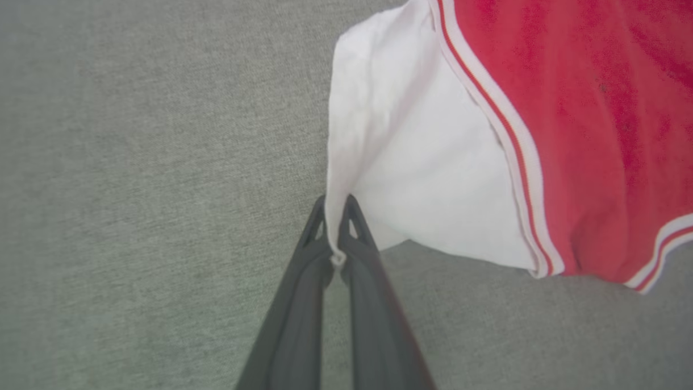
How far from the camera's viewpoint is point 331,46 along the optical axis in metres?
0.15

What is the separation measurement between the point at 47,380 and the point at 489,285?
0.691 ft

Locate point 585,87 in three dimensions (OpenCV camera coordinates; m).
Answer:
(0.132, -0.059, 0.146)

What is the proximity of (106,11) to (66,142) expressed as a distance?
0.09 m

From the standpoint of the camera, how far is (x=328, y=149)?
0.14 meters

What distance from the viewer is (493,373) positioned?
13.1cm

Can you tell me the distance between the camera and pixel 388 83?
0.14 meters

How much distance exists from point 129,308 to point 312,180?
0.10 metres

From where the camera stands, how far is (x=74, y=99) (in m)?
0.14

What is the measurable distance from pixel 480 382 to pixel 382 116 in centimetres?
13.5

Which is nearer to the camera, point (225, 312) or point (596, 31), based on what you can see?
point (225, 312)

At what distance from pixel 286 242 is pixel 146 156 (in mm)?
84

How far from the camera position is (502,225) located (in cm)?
13.7

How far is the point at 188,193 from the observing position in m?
0.13

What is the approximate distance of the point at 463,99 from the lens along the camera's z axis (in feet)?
0.48

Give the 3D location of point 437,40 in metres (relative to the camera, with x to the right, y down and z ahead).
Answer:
(0.050, -0.086, 0.149)

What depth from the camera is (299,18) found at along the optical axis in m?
0.16

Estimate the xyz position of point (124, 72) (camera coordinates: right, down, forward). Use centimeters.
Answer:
(-12.4, -6.8, 14.7)

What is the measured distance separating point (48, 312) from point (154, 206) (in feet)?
0.23

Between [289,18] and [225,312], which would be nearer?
[225,312]
